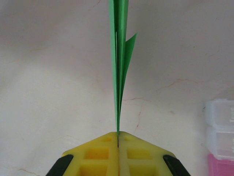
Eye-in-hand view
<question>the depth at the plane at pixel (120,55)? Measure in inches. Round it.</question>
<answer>3 in</answer>
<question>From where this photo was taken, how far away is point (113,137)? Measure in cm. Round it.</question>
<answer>8 cm</answer>
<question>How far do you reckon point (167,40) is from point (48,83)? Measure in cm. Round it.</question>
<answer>19 cm</answer>
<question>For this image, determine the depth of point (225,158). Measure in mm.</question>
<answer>135 mm</answer>
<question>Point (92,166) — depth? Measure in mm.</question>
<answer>59 mm</answer>
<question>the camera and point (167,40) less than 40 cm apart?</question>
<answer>yes</answer>
